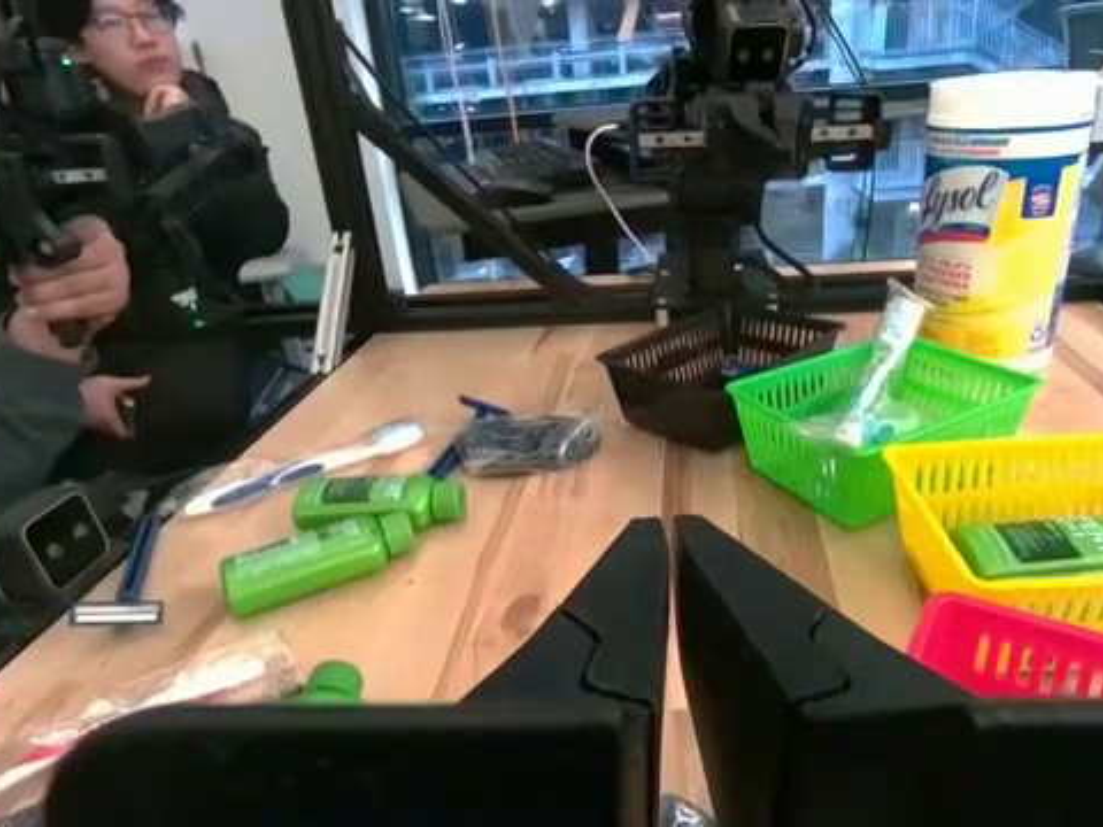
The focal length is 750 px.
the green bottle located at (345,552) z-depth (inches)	15.6
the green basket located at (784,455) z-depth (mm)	436
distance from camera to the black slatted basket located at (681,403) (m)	0.501
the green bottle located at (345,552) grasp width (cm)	3.1
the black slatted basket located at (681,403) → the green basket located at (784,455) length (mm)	90
